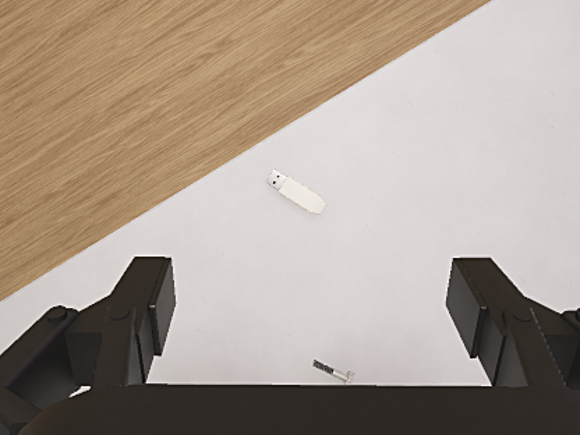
sideways alignment to the bolt:
3.4 centimetres right
the spot at pixel (339, 306) from fingertips, gripper axes:
3.8 centimetres right / 15.7 centimetres down / 17.8 centimetres forward
the plug depth (from camera):
36.9 centimetres
Tool tip up/down in camera frame to the bolt:
down
forward gap from the fingertips along the approach axis to the bolt:
15.1 centimetres
